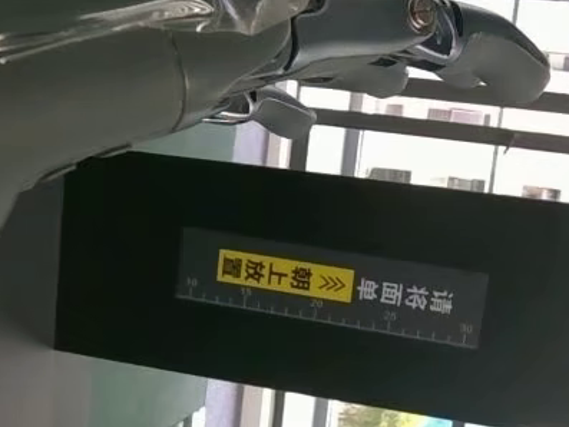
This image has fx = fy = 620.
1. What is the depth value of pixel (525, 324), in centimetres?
35.9 centimetres
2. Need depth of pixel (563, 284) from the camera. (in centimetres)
35.2 centimetres
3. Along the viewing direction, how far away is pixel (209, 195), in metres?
0.424 metres
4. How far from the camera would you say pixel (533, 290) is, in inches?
14.1 inches
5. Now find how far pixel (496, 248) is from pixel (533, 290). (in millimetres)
34 millimetres
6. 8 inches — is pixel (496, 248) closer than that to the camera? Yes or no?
no
